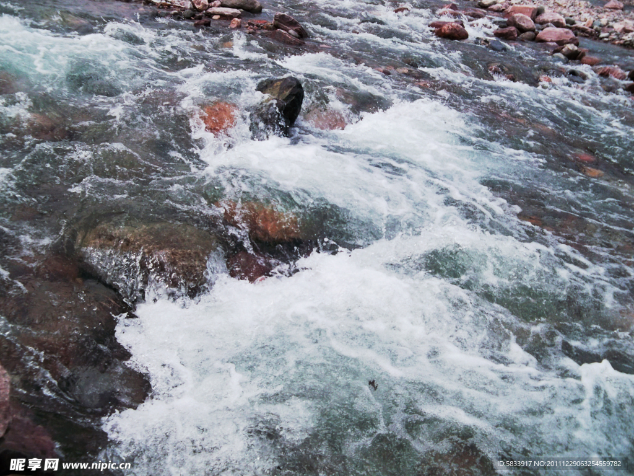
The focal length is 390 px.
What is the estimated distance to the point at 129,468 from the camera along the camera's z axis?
2404 millimetres

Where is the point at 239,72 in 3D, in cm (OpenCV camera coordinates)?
(-134, -286, 680)

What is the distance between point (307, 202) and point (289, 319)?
1512mm

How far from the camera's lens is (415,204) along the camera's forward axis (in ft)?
16.3

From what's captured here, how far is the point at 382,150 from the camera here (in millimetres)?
5949

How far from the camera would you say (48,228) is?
369 cm

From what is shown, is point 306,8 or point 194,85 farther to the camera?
point 306,8

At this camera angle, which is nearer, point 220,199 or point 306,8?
point 220,199

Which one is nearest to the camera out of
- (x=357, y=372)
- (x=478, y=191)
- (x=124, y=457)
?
(x=124, y=457)

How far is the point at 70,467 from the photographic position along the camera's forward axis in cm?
228

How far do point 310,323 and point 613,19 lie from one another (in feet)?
57.0

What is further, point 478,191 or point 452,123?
point 452,123

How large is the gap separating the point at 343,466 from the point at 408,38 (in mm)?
10751

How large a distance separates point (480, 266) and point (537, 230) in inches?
49.9

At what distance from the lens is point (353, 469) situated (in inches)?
102

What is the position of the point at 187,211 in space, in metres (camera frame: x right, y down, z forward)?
(-1.35, -0.27, 4.09)

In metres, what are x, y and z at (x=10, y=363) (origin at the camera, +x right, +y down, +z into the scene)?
(-2.08, 0.85, 2.68)

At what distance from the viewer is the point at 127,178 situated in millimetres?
4414

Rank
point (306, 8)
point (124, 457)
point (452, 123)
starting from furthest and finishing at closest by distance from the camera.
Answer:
point (306, 8) → point (452, 123) → point (124, 457)

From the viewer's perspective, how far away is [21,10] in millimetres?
7336

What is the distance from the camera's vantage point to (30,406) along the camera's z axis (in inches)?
97.9

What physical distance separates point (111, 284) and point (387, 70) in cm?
720

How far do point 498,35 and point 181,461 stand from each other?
44.8ft
